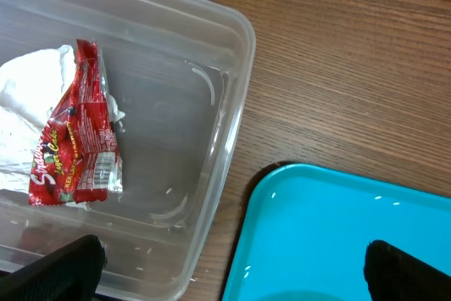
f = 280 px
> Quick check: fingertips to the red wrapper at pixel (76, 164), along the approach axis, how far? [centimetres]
12.6 centimetres in the pointing direction.
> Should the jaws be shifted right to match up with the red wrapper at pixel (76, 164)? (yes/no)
No
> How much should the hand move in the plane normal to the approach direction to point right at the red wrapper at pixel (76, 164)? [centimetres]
Move the gripper 12.9 centimetres to the left and 3.5 centimetres down.
